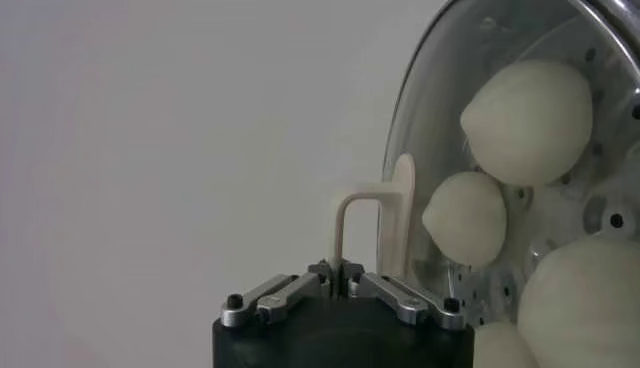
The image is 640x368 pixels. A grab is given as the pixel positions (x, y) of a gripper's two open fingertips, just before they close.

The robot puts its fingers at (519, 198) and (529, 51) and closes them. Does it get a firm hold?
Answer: Yes

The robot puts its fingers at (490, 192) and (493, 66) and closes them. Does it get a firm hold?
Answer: No

